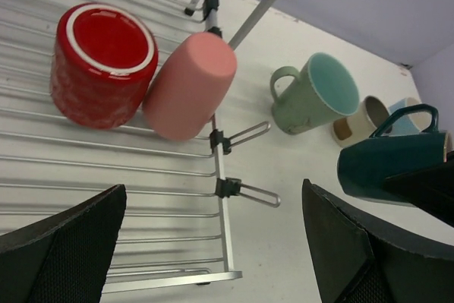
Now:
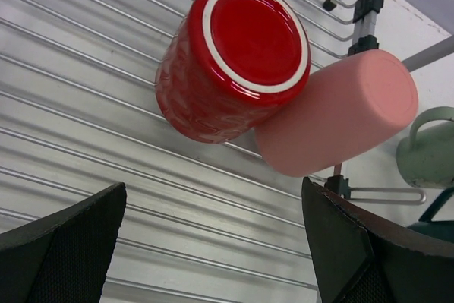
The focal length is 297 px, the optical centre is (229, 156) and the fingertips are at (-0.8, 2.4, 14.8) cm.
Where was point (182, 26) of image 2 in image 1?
[55, 43]
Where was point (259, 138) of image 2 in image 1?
[148, 118]
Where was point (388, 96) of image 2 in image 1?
[212, 60]
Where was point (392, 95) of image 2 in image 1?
[215, 59]
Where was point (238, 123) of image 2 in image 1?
[119, 102]
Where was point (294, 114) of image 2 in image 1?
[163, 88]
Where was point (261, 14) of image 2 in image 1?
[109, 22]
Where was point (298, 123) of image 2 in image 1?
[167, 94]
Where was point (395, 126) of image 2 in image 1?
[225, 80]
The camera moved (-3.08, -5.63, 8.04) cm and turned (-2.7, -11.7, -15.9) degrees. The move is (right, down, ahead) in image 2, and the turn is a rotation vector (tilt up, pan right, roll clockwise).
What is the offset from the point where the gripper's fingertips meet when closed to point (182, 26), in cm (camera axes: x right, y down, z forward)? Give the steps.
Match in image 1: (55, 43)
Lens distortion: small, but the parallax is too slight for a reliable depth
Depth by eye ≈ 16.6 cm
Right of the camera = (x - centre x) × depth / focal length = (182 - 229) × 16.6 / 297 = -2.6 cm
Down from the camera = (y - centre y) × depth / focal length = (26 - 156) × 16.6 / 297 = -7.3 cm
From the fingertips = (right, down, depth) - fingertips = (-2.6, -7.3, 16.6) - (-0.8, 2.4, 14.8) = (-1.8, -9.7, 1.8) cm
Between the fingers? no
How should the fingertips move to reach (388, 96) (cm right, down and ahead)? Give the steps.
Match in image 1: (212, 60)
Lens distortion: small
With the camera's turn undone = (212, 60) rotated by (2.7, 11.7, 15.9) degrees = (303, 50)
Parallax in x = 303 - 388 = -85 px
Pixels from centre = 303 - 229 = 74 px
Depth = (focal length × move right - pixels from centre × move ahead) / parallax = (297 × (-3.08) - 74 × 8.04) / (-85) = (-914.76 - 594.96) / (-85) = -1509.72 / (-85) = 17.8 cm
Right of the camera = (x - centre x) × depth / focal length = (388 - 229) × 17.8 / 297 = 9.5 cm
Down from the camera = (y - centre y) × depth / focal length = (96 - 156) × 17.8 / 297 = -3.6 cm
From the fingertips = (right, down, depth) - fingertips = (9.5, -3.6, 17.8) - (-0.8, 2.4, 14.8) = (10.3, -6.0, 3.0) cm
Between the fingers? no
